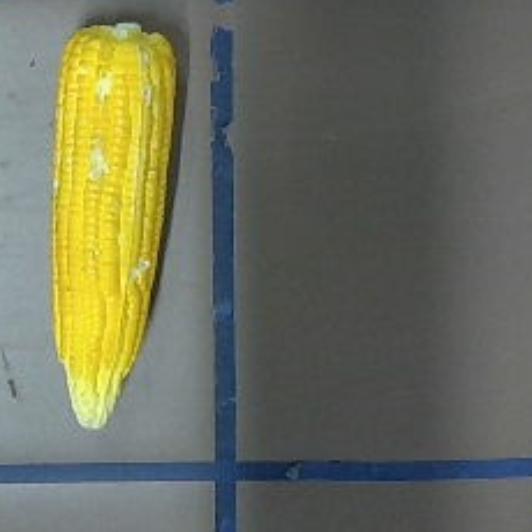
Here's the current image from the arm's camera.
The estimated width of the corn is 2 inches.
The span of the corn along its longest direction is 7 inches.
